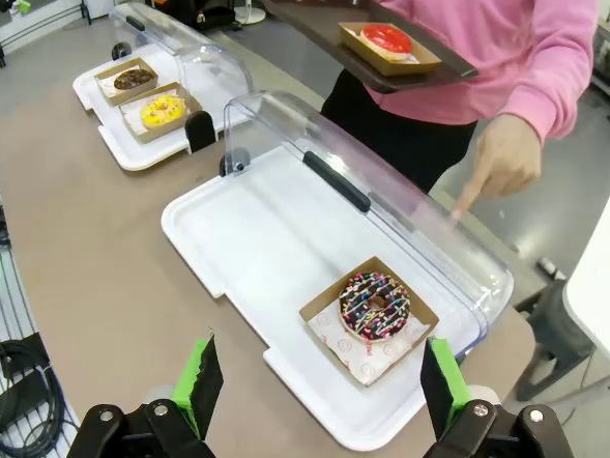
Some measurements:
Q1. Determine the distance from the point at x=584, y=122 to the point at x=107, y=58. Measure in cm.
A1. 425.7 centimeters.

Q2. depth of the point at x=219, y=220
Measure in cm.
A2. 57.4 centimeters.

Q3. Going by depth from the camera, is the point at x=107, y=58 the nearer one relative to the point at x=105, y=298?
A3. No.

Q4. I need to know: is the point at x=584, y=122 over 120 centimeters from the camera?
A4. Yes.

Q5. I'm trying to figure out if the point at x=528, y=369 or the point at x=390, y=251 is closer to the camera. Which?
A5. The point at x=390, y=251.

